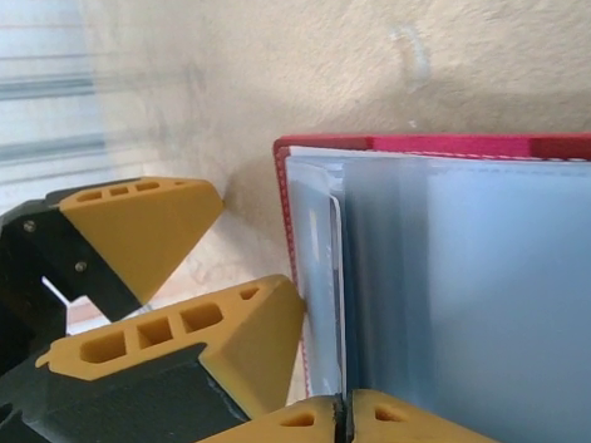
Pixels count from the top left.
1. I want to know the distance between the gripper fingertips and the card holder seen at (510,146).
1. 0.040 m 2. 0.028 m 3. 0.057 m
3
